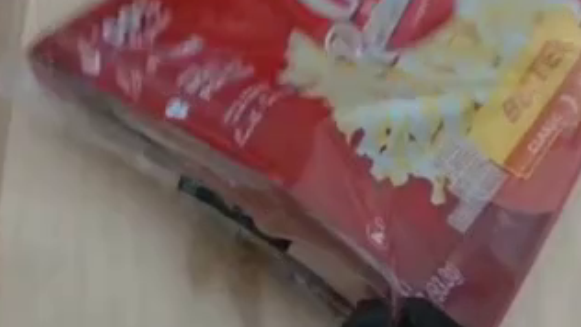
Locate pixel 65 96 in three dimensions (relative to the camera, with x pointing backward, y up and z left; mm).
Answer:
(-119, 13, 43)

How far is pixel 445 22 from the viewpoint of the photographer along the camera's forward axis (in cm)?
14.3

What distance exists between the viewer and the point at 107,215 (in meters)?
0.11

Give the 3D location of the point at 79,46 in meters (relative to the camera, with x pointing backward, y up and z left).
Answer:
(-0.117, 0.022, 0.039)

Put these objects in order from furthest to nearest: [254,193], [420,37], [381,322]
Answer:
[420,37]
[254,193]
[381,322]

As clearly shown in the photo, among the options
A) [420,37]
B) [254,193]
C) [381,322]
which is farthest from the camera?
[420,37]

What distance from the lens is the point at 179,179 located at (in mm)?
116

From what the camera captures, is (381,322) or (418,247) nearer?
(381,322)

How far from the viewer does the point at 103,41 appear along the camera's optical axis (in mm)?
118

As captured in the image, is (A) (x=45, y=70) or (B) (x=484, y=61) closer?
(A) (x=45, y=70)

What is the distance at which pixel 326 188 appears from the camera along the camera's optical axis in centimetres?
11.2

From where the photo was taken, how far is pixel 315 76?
0.410 feet

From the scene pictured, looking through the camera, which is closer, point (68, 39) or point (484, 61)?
point (68, 39)

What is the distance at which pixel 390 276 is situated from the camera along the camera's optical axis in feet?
0.35

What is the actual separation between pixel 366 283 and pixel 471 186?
33 mm

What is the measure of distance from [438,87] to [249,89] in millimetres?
43

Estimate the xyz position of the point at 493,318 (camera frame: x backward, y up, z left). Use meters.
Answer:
(-0.114, -0.031, -0.041)

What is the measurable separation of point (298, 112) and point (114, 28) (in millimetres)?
39

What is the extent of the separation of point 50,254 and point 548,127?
0.11m

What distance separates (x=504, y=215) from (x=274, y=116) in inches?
2.05

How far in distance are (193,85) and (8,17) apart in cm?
4.5

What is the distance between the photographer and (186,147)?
4.44 inches

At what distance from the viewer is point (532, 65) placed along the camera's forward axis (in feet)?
0.47
